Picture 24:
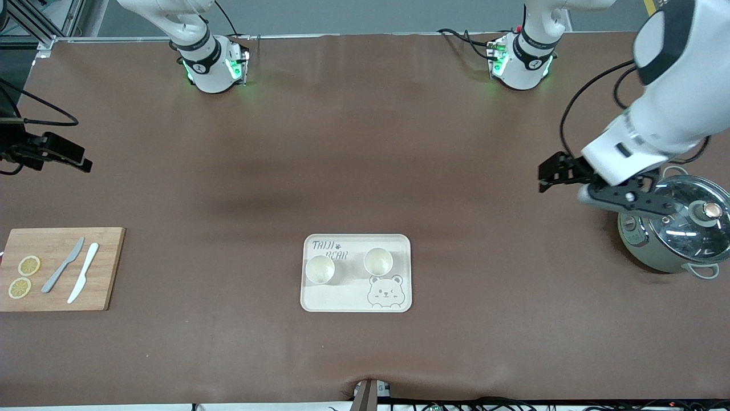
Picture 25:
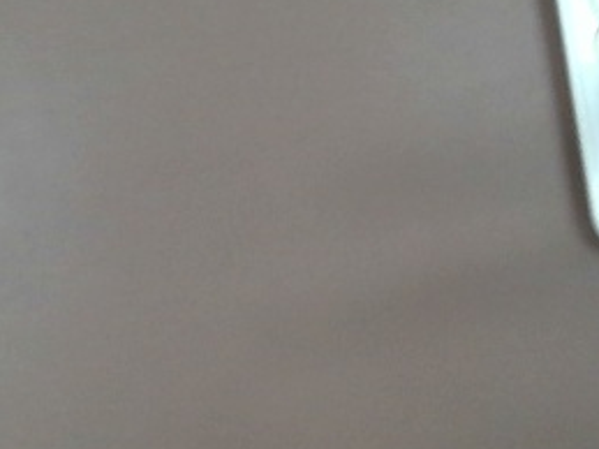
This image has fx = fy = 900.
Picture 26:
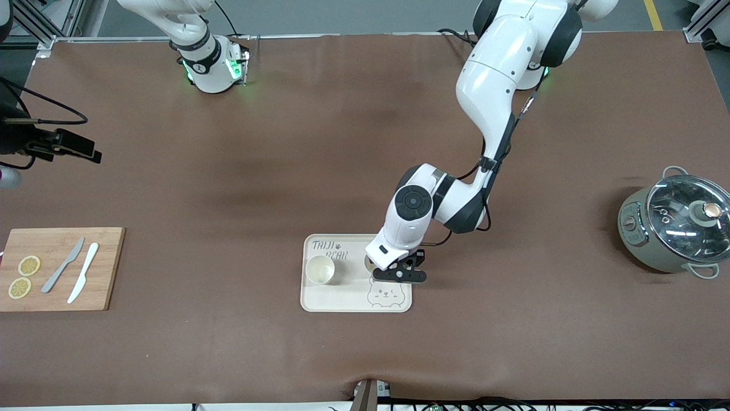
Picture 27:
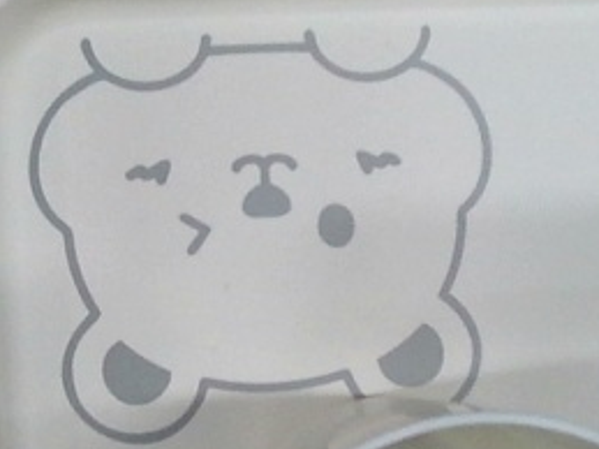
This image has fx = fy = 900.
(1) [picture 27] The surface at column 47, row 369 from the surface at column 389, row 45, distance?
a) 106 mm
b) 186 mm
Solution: a
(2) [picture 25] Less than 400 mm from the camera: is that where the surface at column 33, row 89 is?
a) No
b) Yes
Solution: a
